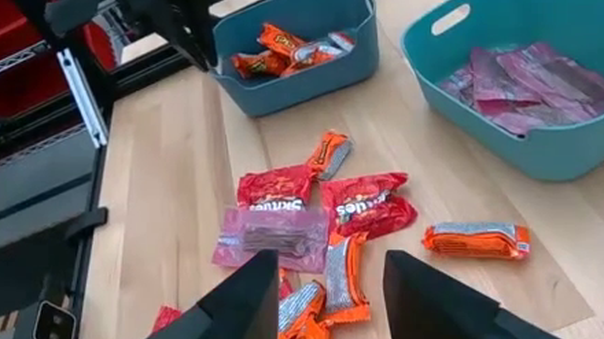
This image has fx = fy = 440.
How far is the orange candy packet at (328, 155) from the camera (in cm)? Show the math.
Physical span ≈ 5.1 cm
Endpoints: (314, 174), (343, 135)
Span in pixels = √((343 − 314)² + (174 − 135)²) = 49 px
Distance = focal length × physical span ÷ span in pixels = 440 × 5.1 ÷ 49 = 45.8 cm
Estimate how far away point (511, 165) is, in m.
0.384
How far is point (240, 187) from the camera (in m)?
0.470
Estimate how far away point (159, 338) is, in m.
0.062
